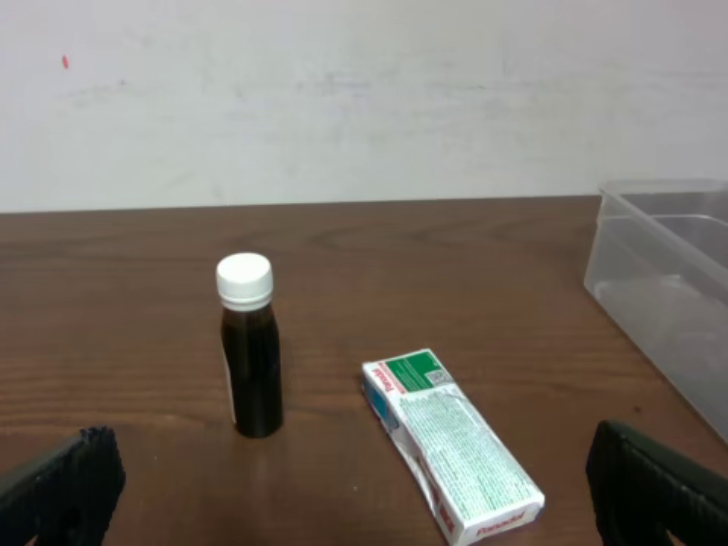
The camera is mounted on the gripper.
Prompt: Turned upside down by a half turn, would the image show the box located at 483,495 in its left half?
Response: Yes.

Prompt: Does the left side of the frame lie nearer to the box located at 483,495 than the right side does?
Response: No.

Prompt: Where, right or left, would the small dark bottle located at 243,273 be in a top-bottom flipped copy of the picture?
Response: Left.

